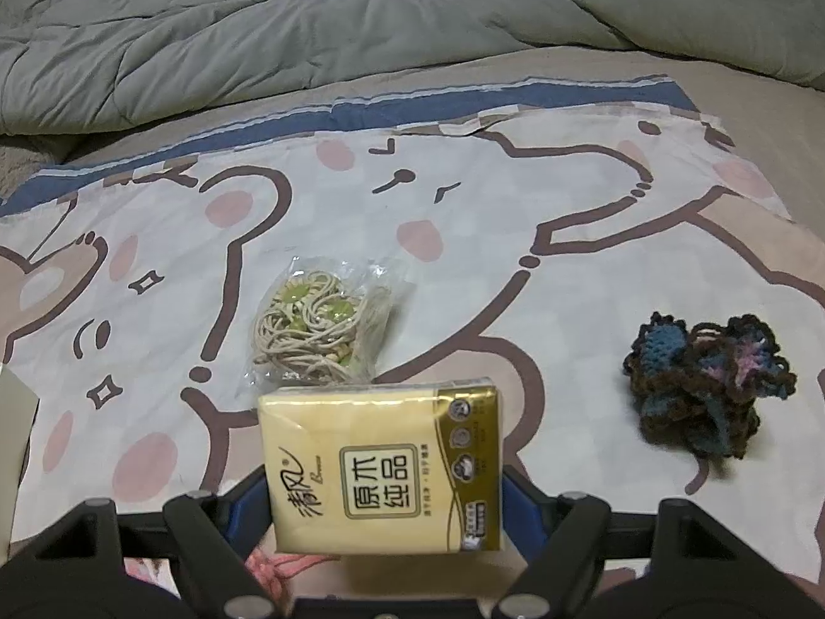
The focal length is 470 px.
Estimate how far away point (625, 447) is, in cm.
22.1
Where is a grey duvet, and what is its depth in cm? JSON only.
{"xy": [151, 28], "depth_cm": 47.4}
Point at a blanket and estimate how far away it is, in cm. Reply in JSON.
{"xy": [539, 233], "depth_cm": 30.9}
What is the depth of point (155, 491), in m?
0.24
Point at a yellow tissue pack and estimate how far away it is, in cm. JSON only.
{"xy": [371, 470], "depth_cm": 12.1}
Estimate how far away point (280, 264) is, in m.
0.33
